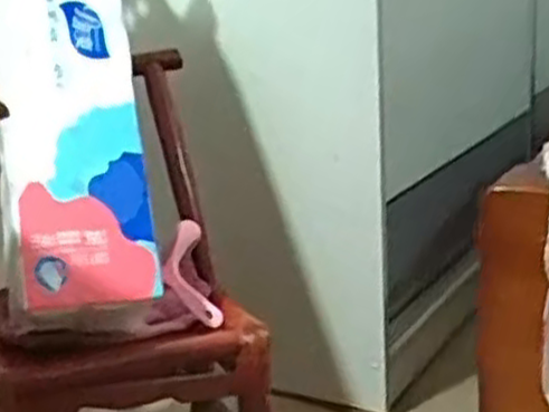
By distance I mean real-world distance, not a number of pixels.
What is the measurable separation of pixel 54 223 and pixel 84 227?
37 millimetres

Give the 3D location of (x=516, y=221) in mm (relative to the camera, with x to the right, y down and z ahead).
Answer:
(303, 21, 1145)

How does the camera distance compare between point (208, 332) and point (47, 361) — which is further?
point (208, 332)

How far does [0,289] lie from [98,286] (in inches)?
9.27

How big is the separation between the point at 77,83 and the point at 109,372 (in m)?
0.38

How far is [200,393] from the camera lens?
117.1cm

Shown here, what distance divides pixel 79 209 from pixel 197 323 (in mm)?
242

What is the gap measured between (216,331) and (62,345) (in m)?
0.21

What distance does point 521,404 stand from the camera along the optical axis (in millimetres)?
1280

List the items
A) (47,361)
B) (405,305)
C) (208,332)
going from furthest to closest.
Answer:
(405,305), (208,332), (47,361)

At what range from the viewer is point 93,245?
3.531 feet

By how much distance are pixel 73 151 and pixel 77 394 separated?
31.0 centimetres

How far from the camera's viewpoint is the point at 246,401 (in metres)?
1.19

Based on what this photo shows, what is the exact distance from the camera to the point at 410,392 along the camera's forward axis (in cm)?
159.6

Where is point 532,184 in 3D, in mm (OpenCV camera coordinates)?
(318, -25, 1129)

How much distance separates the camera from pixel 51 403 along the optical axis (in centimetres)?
109.2

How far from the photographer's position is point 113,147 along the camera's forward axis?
44.29 inches

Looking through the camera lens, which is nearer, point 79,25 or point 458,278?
point 79,25

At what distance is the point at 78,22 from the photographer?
1148mm

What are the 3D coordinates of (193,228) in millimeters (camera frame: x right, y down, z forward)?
(-114, 32, 1246)

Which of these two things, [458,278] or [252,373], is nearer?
[252,373]

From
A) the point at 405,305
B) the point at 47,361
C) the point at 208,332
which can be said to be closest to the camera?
the point at 47,361

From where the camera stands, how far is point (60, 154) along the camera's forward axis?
43.08 inches
